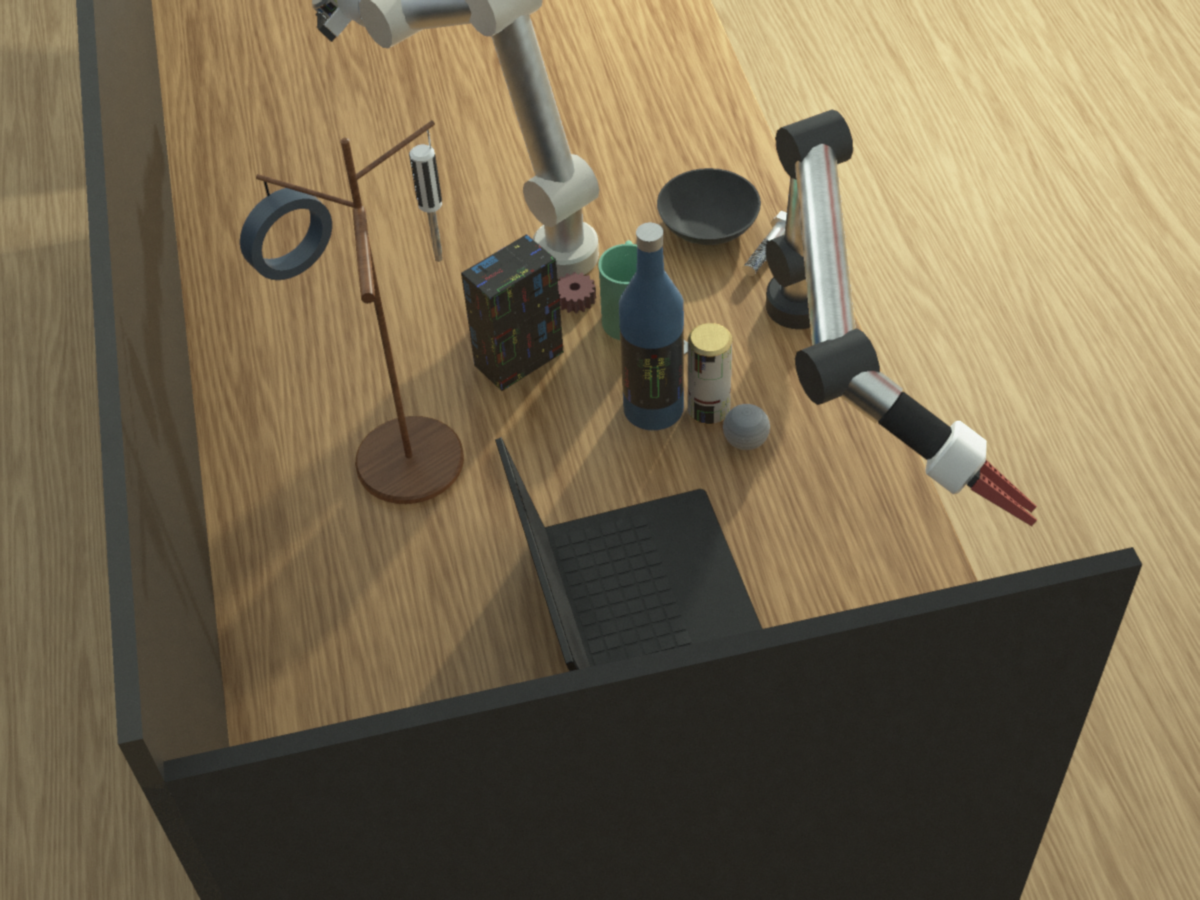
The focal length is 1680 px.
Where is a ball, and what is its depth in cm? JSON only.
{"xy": [746, 427], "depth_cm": 201.1}
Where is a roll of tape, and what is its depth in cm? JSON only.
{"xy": [264, 221], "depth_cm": 175.6}
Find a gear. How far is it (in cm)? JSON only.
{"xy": [576, 292], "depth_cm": 220.4}
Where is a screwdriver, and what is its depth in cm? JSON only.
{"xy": [427, 190], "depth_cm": 177.5}
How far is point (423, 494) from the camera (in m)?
2.01
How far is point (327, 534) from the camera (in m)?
2.00
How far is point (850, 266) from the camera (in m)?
3.30
